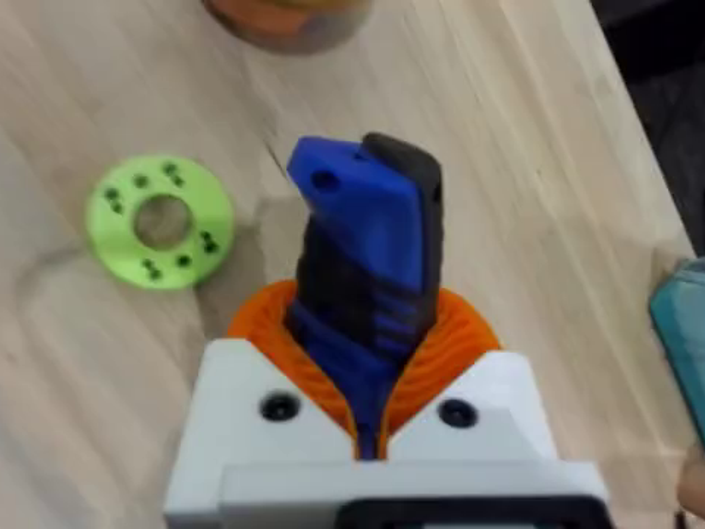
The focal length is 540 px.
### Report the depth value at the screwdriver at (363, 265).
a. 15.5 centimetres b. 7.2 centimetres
a

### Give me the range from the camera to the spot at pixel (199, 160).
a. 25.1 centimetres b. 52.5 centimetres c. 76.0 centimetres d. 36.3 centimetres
d

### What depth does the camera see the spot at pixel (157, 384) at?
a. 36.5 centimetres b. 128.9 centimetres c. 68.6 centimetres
a

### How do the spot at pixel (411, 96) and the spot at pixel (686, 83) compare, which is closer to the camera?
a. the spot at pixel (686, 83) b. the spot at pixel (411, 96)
b

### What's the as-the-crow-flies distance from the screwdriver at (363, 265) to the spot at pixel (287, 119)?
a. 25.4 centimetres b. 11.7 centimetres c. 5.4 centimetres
a

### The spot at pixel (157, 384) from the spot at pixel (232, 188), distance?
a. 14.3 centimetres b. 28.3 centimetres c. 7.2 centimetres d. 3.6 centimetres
a

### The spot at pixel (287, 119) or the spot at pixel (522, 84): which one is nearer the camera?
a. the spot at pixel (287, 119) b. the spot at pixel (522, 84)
a

